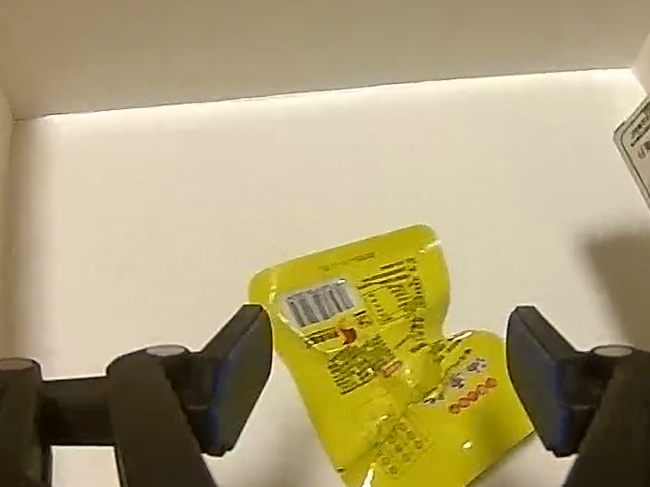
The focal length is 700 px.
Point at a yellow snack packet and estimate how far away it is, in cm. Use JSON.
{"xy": [411, 411], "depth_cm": 23.4}
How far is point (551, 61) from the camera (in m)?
0.367
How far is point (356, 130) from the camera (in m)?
0.329
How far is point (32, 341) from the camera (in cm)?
23.8
